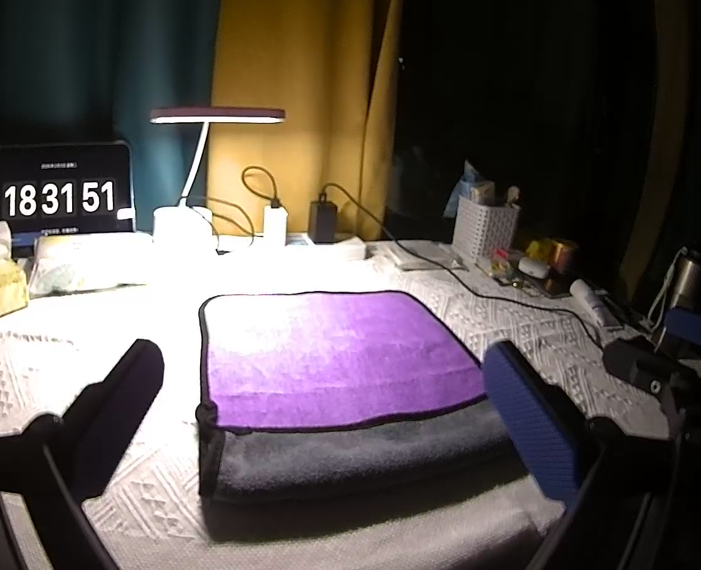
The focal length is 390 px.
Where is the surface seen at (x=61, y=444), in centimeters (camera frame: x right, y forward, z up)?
(-5.6, 5.5, -3.4)

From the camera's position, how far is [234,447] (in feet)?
0.859

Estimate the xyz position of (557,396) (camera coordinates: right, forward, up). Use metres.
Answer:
(0.050, 0.081, -0.028)

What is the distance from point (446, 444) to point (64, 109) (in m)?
0.691

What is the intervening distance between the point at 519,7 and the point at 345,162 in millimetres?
559

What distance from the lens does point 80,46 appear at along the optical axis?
414 millimetres

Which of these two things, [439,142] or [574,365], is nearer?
[574,365]

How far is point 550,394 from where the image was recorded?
82mm

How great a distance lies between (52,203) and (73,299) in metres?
0.177

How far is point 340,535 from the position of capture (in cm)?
22.5

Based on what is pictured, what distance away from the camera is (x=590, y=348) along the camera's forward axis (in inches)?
18.59

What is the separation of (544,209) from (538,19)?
45.2 centimetres

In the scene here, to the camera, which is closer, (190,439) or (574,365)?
(190,439)

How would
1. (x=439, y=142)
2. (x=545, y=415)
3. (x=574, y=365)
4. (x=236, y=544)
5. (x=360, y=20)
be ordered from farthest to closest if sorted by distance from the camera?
(x=439, y=142) → (x=360, y=20) → (x=574, y=365) → (x=236, y=544) → (x=545, y=415)

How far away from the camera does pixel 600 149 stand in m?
0.797

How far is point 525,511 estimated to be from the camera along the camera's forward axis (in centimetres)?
24.8

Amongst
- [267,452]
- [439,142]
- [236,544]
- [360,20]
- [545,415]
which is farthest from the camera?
[439,142]

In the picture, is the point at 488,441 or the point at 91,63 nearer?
the point at 488,441

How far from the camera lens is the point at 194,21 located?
476mm

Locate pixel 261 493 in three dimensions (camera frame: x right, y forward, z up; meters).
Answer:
(-0.056, 0.227, -0.143)

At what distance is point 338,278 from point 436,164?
13.14 inches

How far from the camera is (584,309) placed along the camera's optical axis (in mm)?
574

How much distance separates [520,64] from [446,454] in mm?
795
